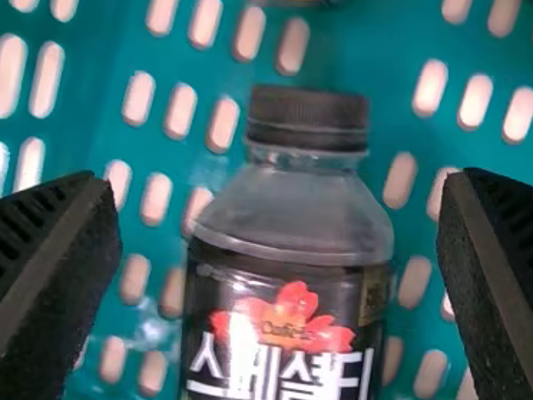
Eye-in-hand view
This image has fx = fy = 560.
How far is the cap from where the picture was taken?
Roughly 165 mm

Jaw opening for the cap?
Roughly 17 mm

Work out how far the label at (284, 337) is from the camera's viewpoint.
Roughly 156 mm

